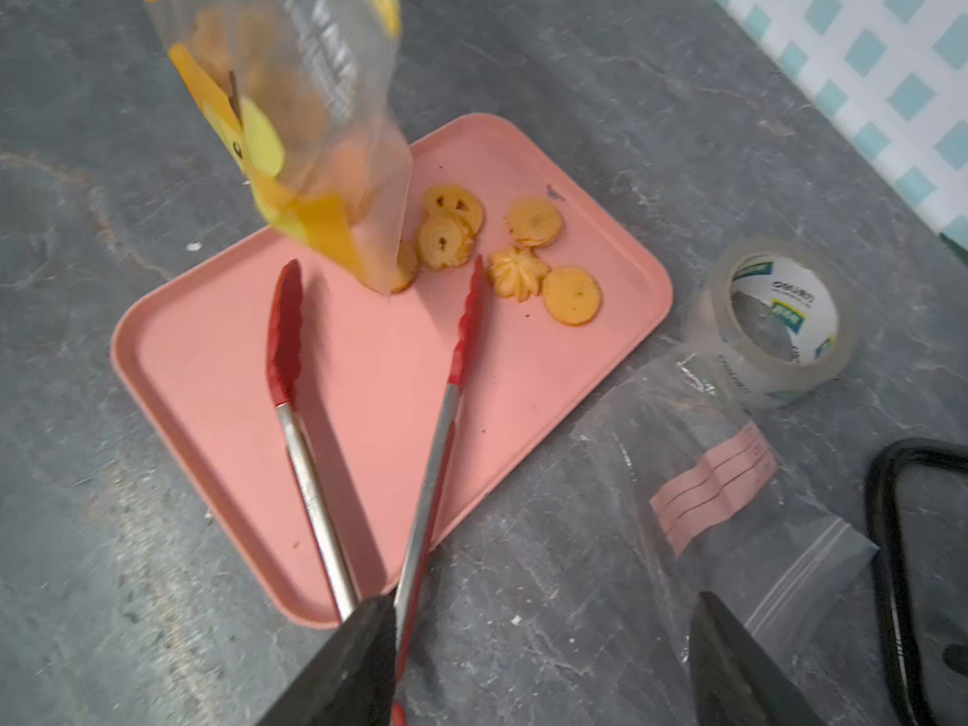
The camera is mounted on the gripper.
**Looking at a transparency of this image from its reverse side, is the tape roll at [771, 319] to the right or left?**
left

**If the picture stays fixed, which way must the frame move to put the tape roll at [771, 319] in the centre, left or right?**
right

